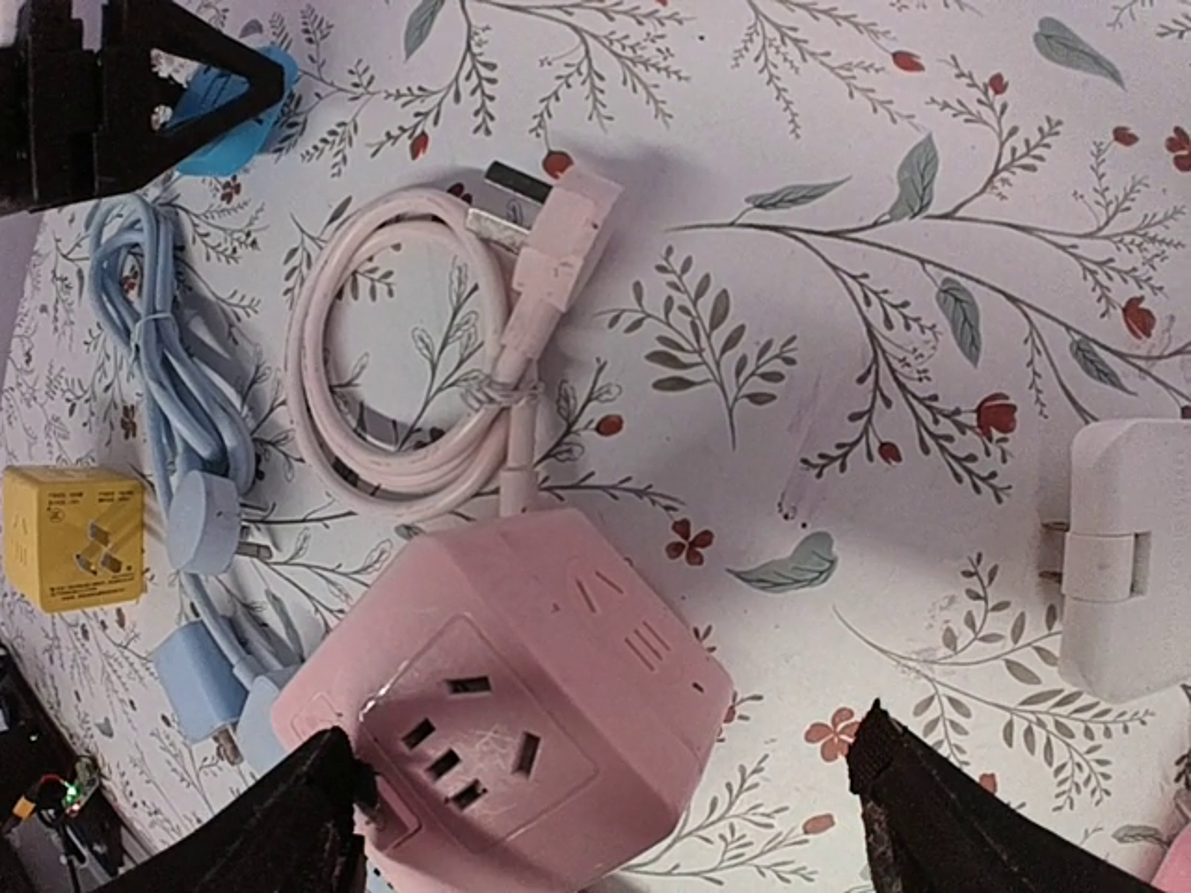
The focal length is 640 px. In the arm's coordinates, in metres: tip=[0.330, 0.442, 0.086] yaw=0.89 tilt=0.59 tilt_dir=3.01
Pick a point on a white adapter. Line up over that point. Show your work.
White adapter: at (1126, 559)
Going straight down, the gripper lands at: (607, 767)
Error right in the picture ≈ 0.104 m
Error up in the picture ≈ 0.025 m
Picture right, in the arm's axes = (cos(yaw), sin(yaw)) = (cos(0.89), sin(0.89)) = (0.629, 0.777)
Picture up, in the arm's axes = (-sin(yaw), cos(yaw)) = (-0.777, 0.629)
Move = error right × picture right + error up × picture up = 0.104 × (0.629, 0.777) + 0.025 × (-0.777, 0.629) = (0.046, 0.097) m
Goal = tip + move = (0.330, 0.442) + (0.046, 0.097) = (0.376, 0.539) m
Distance to move = √(0.046² + 0.097²) = 0.107 m
Lined up before moving (within 0.02 m)? 0.107 ≥ 0.02, so no
